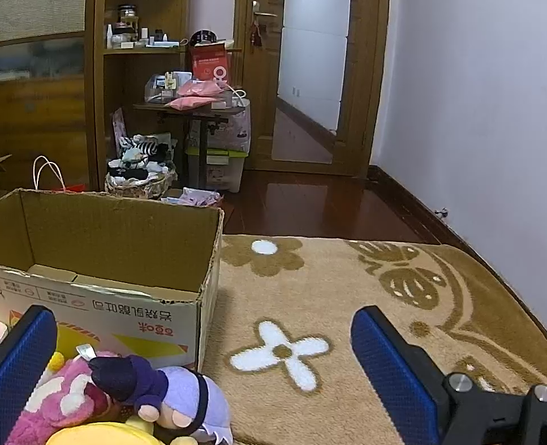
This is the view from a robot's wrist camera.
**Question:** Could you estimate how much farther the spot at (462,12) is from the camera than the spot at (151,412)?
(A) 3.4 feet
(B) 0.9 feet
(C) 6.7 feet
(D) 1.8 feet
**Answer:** A

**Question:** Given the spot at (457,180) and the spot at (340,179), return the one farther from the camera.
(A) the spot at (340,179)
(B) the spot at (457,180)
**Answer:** A

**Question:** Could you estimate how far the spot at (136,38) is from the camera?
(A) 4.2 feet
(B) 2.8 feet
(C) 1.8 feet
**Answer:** A

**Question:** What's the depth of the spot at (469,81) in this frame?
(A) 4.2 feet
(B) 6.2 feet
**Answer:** A

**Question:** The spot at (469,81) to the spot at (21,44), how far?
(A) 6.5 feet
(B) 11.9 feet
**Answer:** A

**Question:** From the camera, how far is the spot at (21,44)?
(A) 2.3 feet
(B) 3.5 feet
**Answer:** B

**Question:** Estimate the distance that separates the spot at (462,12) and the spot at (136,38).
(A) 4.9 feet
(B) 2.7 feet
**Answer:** A

